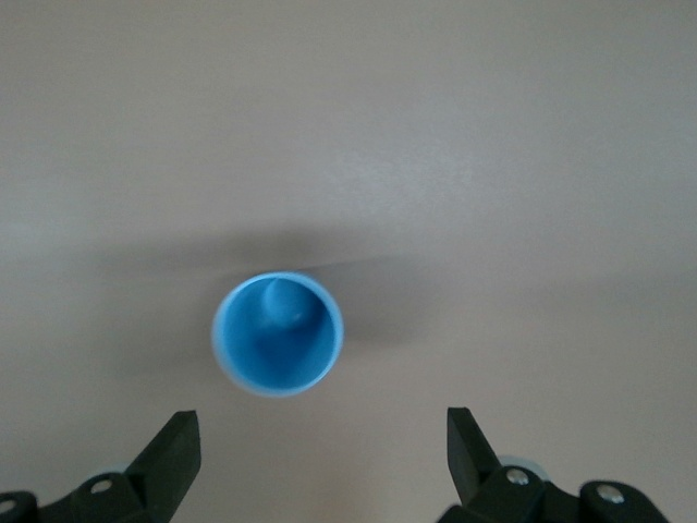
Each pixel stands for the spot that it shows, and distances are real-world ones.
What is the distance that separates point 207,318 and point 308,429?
0.469ft

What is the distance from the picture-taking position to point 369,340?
395mm

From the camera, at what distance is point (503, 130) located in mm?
375

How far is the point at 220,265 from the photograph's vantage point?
1.247 feet

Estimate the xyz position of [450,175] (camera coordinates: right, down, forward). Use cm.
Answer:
(8.9, -7.8, 37.9)

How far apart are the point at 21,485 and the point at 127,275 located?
9.04 inches

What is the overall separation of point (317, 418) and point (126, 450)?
7.23 inches

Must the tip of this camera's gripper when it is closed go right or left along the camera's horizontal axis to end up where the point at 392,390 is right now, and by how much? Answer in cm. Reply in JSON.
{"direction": "right", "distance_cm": 5.0}

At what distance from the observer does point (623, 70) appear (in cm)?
37.3

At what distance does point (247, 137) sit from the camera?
0.37m

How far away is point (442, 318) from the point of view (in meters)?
0.40

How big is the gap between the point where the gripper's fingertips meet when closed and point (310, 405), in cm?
25.0

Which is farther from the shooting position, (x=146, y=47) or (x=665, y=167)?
(x=665, y=167)

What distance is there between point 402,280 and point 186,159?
0.721ft

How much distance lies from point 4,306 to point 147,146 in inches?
7.67

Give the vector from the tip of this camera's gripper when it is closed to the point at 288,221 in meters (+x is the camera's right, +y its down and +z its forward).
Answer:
(-0.046, -0.097, 0.214)

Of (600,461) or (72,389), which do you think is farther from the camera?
(600,461)

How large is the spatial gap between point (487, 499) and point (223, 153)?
0.34 meters

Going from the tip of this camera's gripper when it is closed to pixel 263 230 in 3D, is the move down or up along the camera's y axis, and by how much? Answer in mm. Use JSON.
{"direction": "up", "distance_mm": 89}

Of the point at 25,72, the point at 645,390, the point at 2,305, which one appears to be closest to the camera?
the point at 25,72

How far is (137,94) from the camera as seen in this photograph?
1.176 ft

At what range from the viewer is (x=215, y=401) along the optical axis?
39.6cm

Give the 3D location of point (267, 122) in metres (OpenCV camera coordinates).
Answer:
(-0.073, -0.122, 0.366)

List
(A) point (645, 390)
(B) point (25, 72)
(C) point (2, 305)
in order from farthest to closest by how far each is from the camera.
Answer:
(A) point (645, 390) → (C) point (2, 305) → (B) point (25, 72)

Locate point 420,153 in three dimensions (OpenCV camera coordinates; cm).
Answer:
(6.2, -9.8, 37.5)

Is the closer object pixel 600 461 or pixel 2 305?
pixel 2 305

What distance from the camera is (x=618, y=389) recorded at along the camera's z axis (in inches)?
16.17
